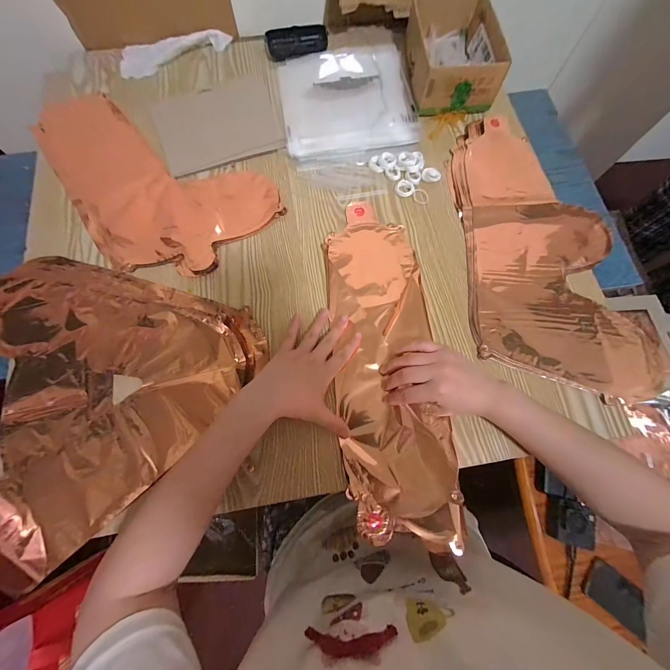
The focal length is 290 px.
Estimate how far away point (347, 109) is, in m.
0.494
